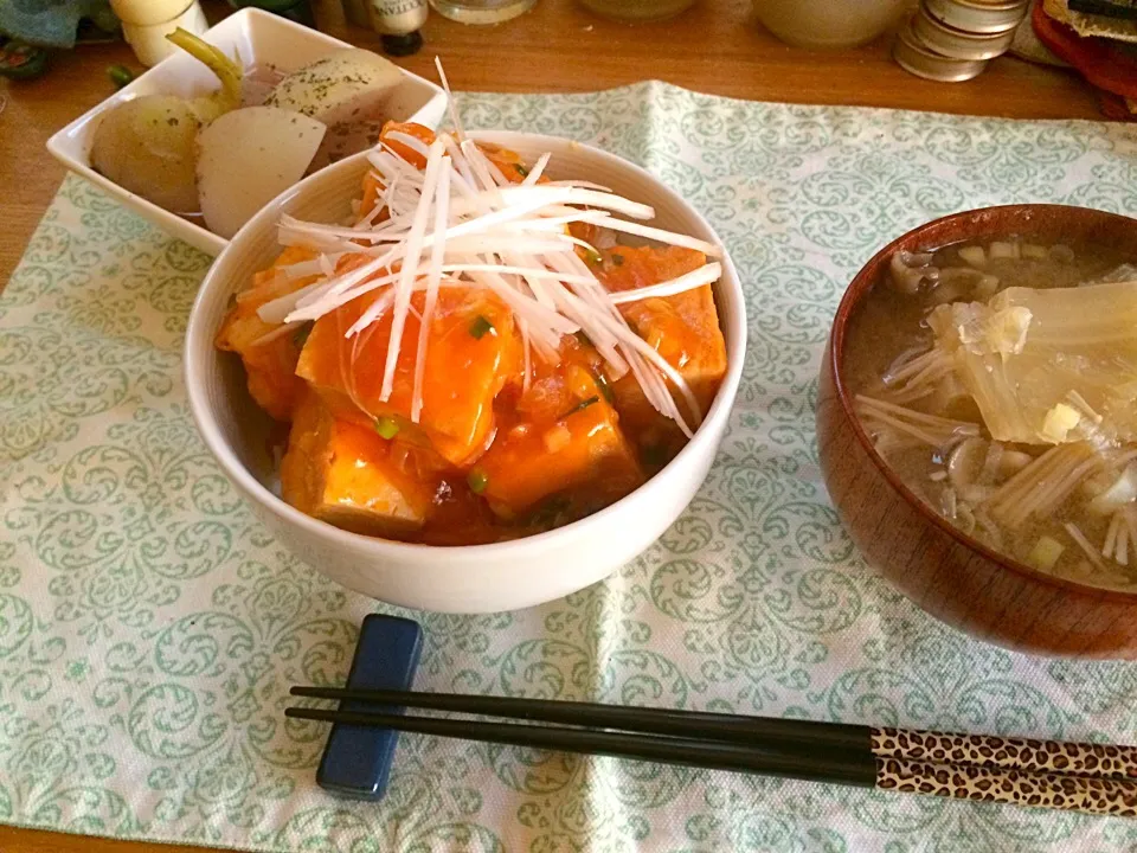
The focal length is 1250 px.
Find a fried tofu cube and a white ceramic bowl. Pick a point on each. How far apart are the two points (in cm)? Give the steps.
Fried tofu cube: at (445, 376), depth ~ 28.9 cm
White ceramic bowl: at (445, 564), depth ~ 28.3 cm
Offset across the image ~ 4.3 cm
Depth offset = 28.9 - 28.3 = 0.6 cm
Total distance = sqrt(offset across the image**2 + depth offset**2) = sqrt(4.3**2 + 0.6**2) = 4.3 cm
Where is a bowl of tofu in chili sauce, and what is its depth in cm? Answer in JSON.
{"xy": [469, 365], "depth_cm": 29.1}
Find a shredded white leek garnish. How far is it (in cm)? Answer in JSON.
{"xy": [490, 258], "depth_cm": 32.1}
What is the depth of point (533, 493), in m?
0.304
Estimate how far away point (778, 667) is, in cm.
32.9
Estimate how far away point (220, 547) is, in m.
0.357
